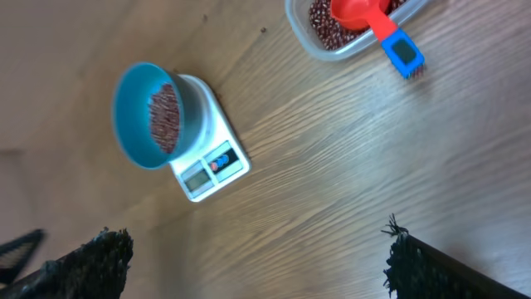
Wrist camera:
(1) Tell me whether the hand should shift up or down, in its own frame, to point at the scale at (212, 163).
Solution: Down
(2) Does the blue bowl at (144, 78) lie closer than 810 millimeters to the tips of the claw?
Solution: Yes
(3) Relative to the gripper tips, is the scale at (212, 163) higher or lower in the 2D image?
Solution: Higher
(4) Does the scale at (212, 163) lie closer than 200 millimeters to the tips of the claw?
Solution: No
